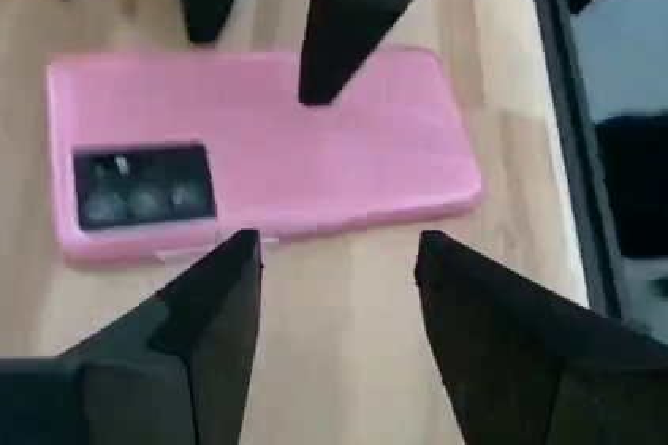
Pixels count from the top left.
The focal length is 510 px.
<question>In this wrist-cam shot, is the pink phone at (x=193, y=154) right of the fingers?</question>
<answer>nope</answer>
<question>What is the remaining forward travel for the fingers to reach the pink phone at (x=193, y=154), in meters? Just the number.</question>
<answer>0.06</answer>
